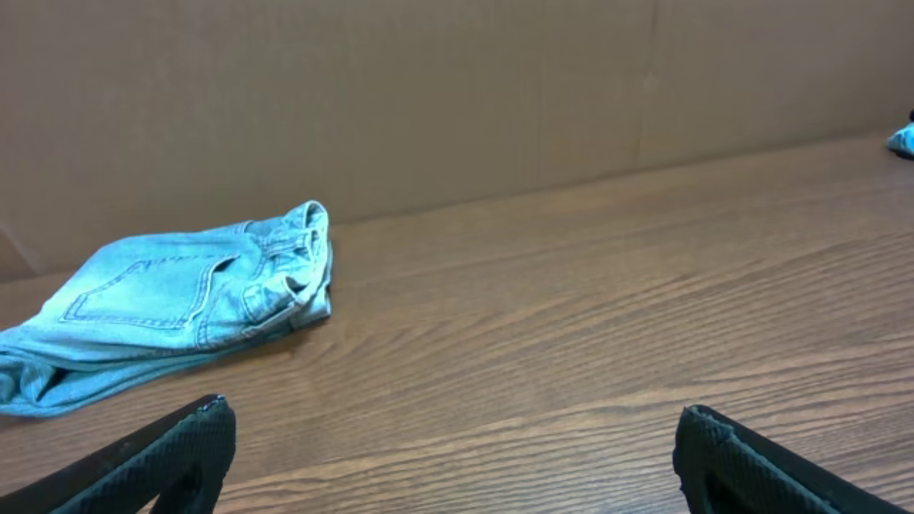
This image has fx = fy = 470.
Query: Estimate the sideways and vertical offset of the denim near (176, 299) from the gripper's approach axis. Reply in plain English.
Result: Aligning the claw with the denim near (176, 299) in the tool frame takes 0.257 metres to the left and 0.146 metres down.
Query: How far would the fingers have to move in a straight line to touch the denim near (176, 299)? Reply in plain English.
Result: The Euclidean distance from the gripper fingertips to the denim near (176, 299) is 0.414 metres.
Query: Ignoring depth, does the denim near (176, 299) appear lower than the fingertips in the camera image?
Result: No.
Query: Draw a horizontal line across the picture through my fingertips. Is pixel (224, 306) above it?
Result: Yes.
